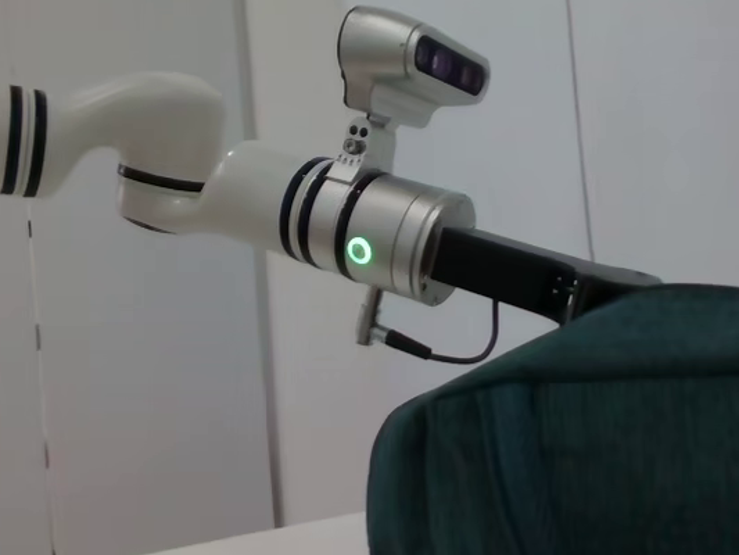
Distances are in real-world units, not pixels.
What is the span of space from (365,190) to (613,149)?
0.274 m

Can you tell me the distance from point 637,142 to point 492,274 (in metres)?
0.261

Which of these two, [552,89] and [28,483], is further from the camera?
[28,483]

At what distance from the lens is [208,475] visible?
123.7 centimetres

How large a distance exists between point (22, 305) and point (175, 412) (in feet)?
0.844

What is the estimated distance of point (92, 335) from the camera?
3.858 feet

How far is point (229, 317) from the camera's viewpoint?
1.242 m

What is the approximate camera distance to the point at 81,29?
46.43 inches

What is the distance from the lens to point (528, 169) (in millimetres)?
737

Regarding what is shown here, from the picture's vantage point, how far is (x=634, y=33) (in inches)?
24.73

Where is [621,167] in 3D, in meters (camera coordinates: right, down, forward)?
(0.193, -0.084, 0.647)

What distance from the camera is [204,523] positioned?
1238 millimetres

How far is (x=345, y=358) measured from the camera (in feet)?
3.440

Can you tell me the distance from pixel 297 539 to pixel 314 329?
43.5 cm

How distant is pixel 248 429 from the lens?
4.115 feet

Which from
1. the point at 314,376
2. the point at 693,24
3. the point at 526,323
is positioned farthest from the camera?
the point at 314,376

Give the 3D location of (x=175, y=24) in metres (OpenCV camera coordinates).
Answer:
(-0.283, -0.369, 1.229)

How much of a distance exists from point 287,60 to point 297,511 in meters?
0.633

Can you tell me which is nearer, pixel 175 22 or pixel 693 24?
pixel 693 24

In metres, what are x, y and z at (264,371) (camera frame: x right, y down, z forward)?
(-0.159, 0.142, 1.265)

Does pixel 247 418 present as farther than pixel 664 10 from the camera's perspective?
Yes

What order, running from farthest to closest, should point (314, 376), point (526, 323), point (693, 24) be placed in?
point (314, 376) > point (526, 323) > point (693, 24)

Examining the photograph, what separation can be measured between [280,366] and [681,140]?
0.748 meters
